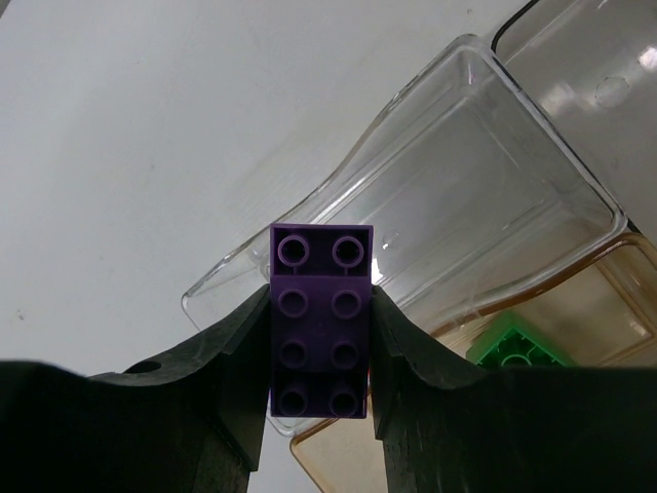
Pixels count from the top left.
Prompt: Measuring in pixels up from the bottom edge of the photo, is the green lego at pixel x=511, y=341 at a lesser height than the purple brick at pixel x=320, y=262?
Response: yes

Prompt: Dragging a cursor across the photo from the left edge to the right edge, which would it pass first, the purple brick at pixel x=320, y=262 or the green lego at pixel x=511, y=341?
Response: the purple brick

Prompt: If this photo were flipped left-to-right, would the purple brick at pixel x=320, y=262 be to the right or left of the green lego at pixel x=511, y=341?
Response: right

Prompt: In a top-to-bottom list of what's in the photo, would the purple brick at pixel x=320, y=262 be placed ahead of the green lego at pixel x=511, y=341?
Response: yes

